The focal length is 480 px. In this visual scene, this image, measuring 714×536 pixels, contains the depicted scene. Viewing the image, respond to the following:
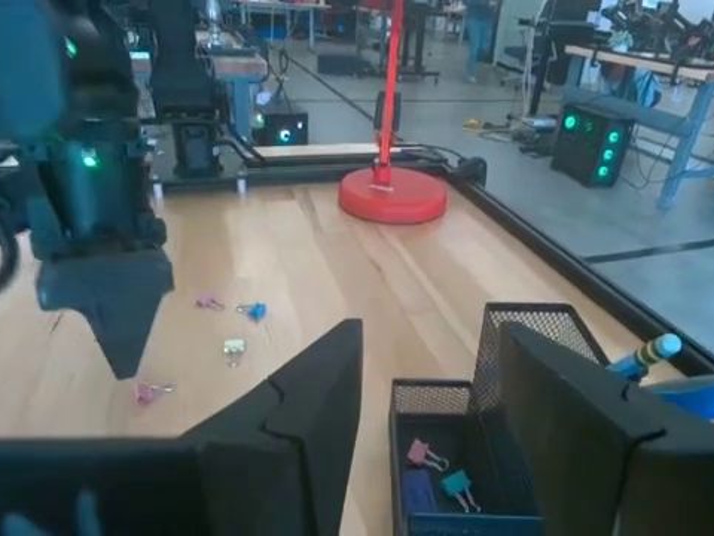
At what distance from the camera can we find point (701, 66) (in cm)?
269.8

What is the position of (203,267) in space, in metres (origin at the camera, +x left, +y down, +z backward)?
(0.155, -0.001, -0.502)

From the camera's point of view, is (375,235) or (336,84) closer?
(375,235)

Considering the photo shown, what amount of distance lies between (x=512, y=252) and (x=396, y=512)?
1.237 ft

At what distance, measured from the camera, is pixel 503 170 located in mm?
3594

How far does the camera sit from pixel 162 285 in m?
0.251

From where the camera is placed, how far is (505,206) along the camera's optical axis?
25.20 inches

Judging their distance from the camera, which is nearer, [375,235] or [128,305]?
[128,305]

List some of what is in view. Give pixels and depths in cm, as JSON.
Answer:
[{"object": "green clip", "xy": [457, 484], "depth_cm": 28.0}]

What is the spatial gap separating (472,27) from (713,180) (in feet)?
9.354

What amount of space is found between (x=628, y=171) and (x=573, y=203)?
0.791 m

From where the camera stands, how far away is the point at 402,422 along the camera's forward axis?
326 millimetres

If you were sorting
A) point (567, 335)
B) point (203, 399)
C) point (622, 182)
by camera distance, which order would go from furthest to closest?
point (622, 182), point (203, 399), point (567, 335)

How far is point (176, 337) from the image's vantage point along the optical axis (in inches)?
15.90

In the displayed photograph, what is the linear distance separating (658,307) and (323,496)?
2390 mm

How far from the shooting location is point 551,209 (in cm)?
298.6

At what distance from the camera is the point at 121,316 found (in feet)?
0.979

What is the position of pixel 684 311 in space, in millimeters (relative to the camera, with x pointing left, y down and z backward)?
(-1450, 194, -2030)
